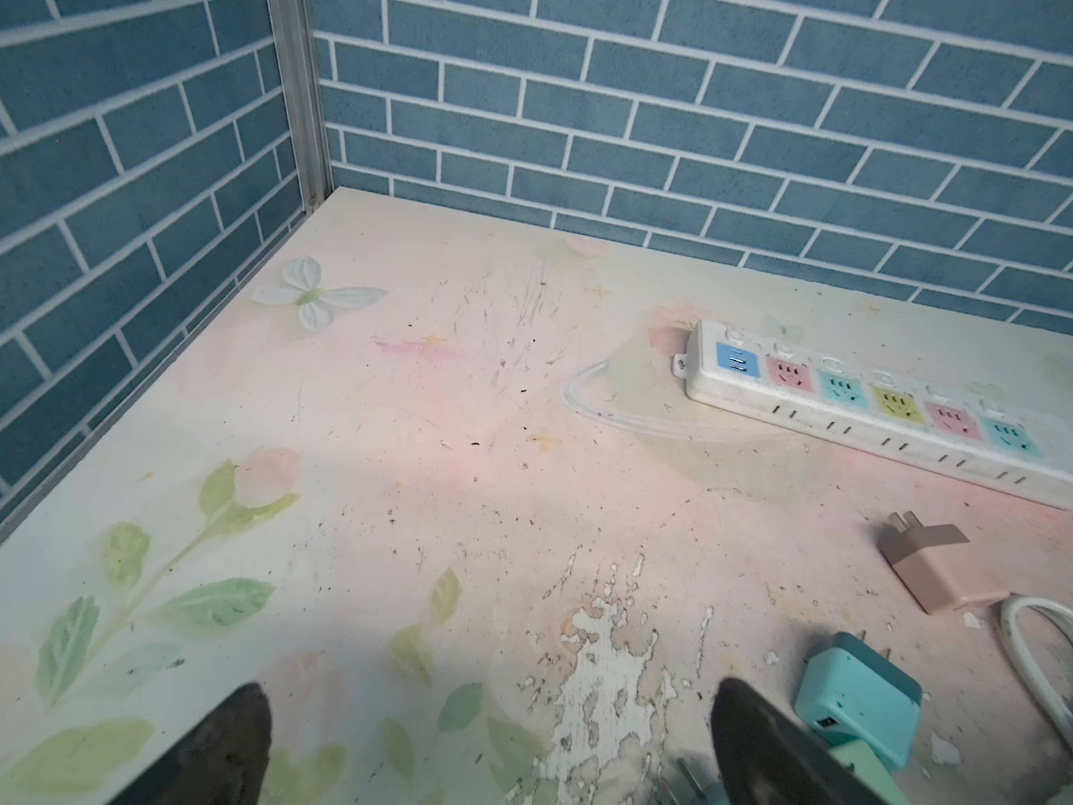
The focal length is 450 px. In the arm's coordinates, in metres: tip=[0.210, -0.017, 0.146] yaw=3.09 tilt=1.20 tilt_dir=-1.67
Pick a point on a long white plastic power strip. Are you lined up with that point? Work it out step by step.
Long white plastic power strip: at (837, 396)
Going straight down, the gripper lands at: (444, 780)
Offset right in the picture: about 0.290 m
Offset up in the picture: about 0.229 m
Picture right, in the arm's axes = (cos(yaw), sin(yaw)) = (cos(3.09), sin(3.09)) = (-0.999, 0.052)
Picture up, in the arm's axes = (-sin(yaw), cos(yaw)) = (-0.052, -0.999)
Move = offset right * picture right + offset up * picture up = 0.290 * (-0.999, 0.052) + 0.229 * (-0.052, -0.999) = (-0.302, -0.214) m
Goal = tip + move = (0.210, -0.017) + (-0.302, -0.214) = (-0.092, -0.231) m
Length of the move = sqrt((-0.302)^2 + (-0.214)^2) = 0.370 m
Lined up (within 0.02 m)? 0.370 >= 0.02, so no
